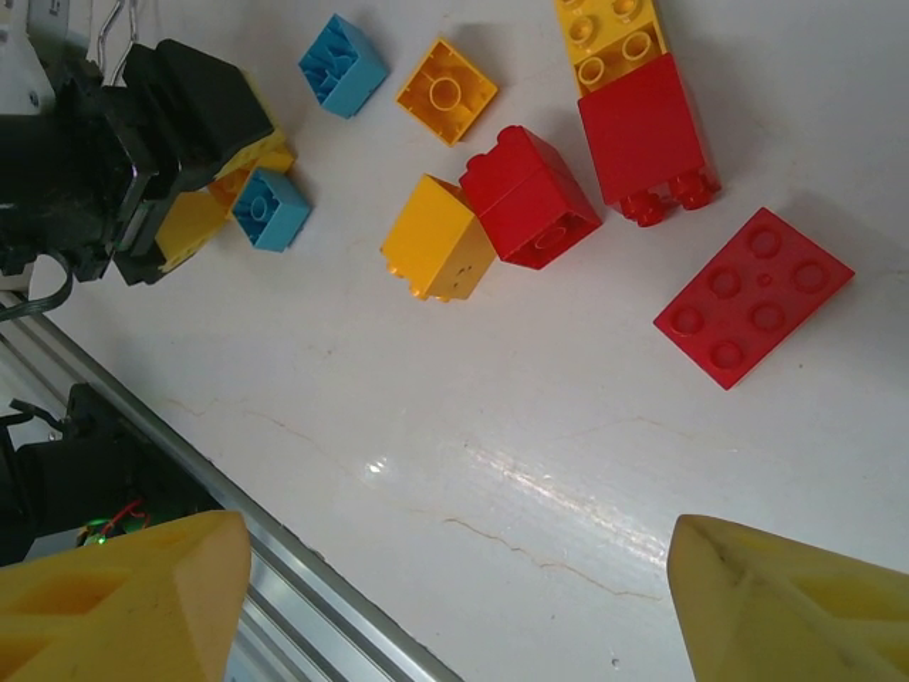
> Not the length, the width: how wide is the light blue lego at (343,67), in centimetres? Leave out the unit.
3.8
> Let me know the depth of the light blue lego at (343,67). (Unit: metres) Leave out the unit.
0.272
